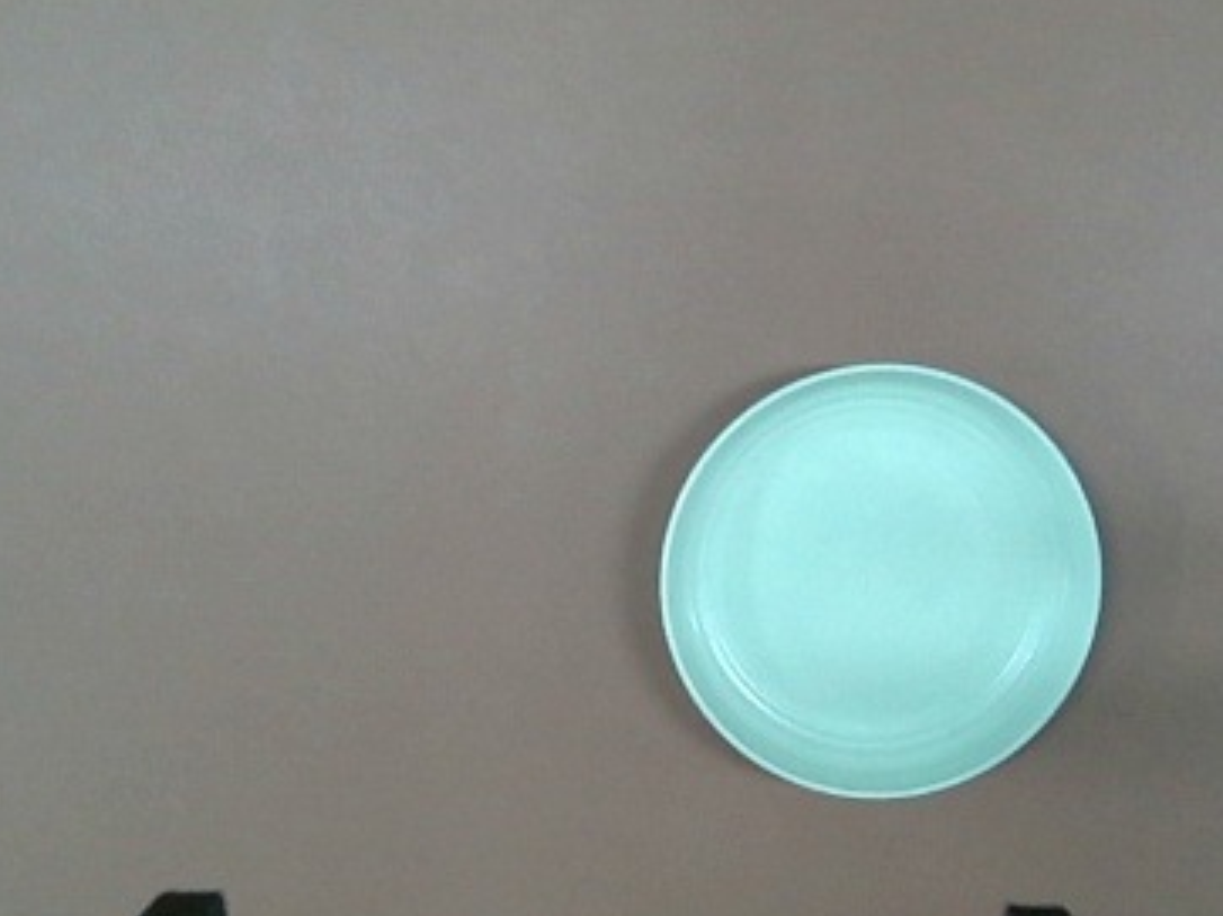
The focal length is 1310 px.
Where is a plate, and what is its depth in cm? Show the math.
Pixel: (880, 562)
Endpoints: (663, 581), (1099, 581)
Apparent size = 1099 - 663 = 436 px
True size ≈ 19.8 cm
Depth = focal length * true size / apparent size = 1310 * 19.8 / 436 = 59.5 cm
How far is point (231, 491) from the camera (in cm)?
61.3
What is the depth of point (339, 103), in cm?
59.4
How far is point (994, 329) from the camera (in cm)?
60.6
